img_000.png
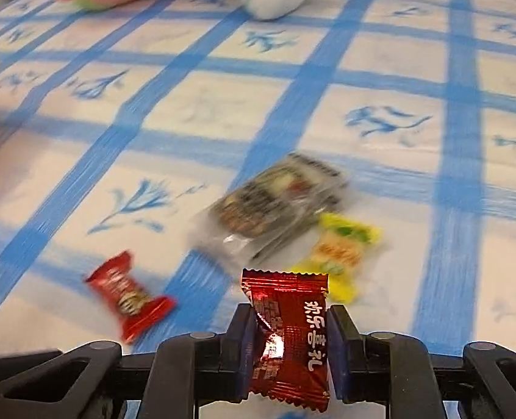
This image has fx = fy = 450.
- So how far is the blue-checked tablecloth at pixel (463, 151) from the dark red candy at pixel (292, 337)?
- A straight line from the blue-checked tablecloth at pixel (463, 151) to the dark red candy at pixel (292, 337) would be 19.8 centimeters long.
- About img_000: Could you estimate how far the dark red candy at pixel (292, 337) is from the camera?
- From where the picture was taken, the dark red candy at pixel (292, 337) is about 13.4 centimeters away.
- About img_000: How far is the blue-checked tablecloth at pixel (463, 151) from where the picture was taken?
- From the look of it, the blue-checked tablecloth at pixel (463, 151) is 27.1 centimeters from the camera.
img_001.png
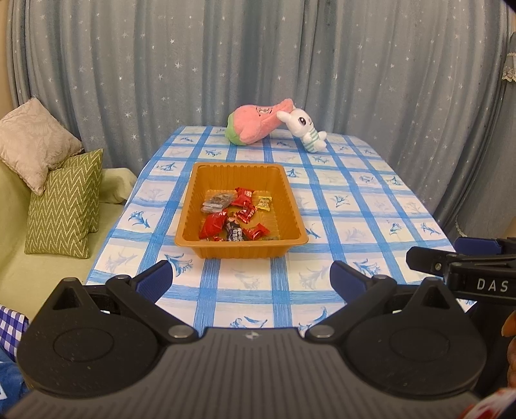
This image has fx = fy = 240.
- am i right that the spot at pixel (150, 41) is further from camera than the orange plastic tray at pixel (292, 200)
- Yes.
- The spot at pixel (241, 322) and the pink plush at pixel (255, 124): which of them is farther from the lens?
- Given the spot at pixel (241, 322) and the pink plush at pixel (255, 124), the farther one from the lens is the pink plush at pixel (255, 124).
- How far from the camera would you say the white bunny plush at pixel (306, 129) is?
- The white bunny plush at pixel (306, 129) lies at roughly 75.2 centimeters from the camera.
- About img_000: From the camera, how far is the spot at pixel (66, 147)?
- The z-distance from the camera to the spot at pixel (66, 147) is 31.8 centimeters.
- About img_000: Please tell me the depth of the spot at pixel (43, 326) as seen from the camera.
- The distance from the camera to the spot at pixel (43, 326) is 21.1 centimeters.
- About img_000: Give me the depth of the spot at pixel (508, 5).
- The camera sees the spot at pixel (508, 5) at a depth of 46.9 centimeters.
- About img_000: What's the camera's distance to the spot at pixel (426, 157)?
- From the lens, the spot at pixel (426, 157) is about 27.0 centimeters away.
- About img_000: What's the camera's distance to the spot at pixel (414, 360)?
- The estimated depth of the spot at pixel (414, 360) from the camera is 8.3 centimeters.
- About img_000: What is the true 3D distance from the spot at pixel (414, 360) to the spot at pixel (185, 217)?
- The distance separating the spot at pixel (414, 360) and the spot at pixel (185, 217) is roughly 19.0 centimeters.
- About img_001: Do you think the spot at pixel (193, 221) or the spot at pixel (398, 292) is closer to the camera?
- In the depth comparison of the spot at pixel (193, 221) and the spot at pixel (398, 292), the closer one is the spot at pixel (398, 292).
